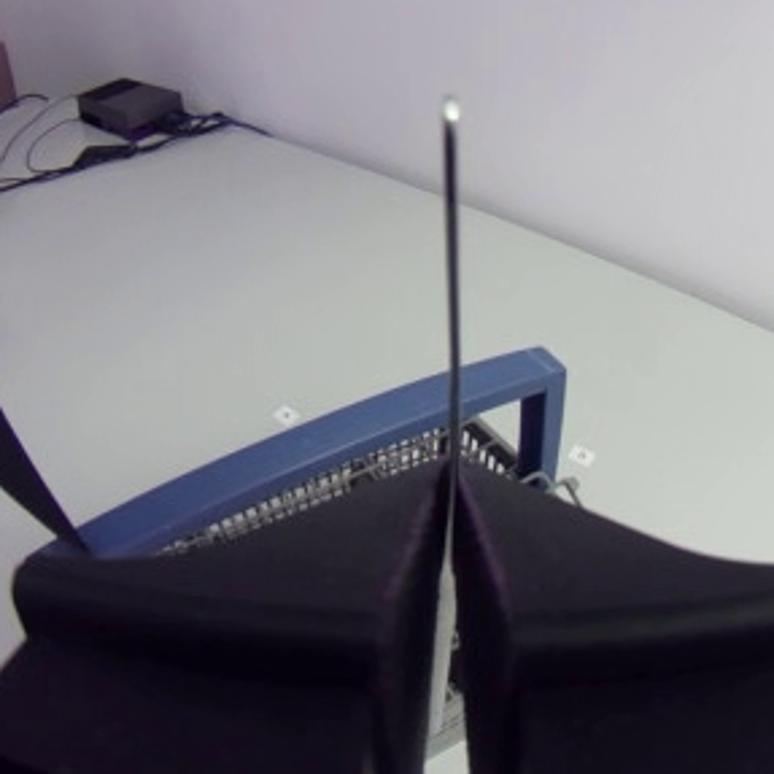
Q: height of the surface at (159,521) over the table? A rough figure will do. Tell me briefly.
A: It's 22 centimetres up.
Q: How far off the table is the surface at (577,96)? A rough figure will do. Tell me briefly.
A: Its height is 17 centimetres.
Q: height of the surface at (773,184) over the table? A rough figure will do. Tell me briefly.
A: It's 15 centimetres up.
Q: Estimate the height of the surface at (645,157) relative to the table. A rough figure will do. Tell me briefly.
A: Its height is 13 centimetres.
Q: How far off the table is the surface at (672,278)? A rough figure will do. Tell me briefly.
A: Its height is 0 centimetres.
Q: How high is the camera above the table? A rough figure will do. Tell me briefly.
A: It's 37 centimetres up.
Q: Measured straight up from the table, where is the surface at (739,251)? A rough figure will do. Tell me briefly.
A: Its height is 6 centimetres.
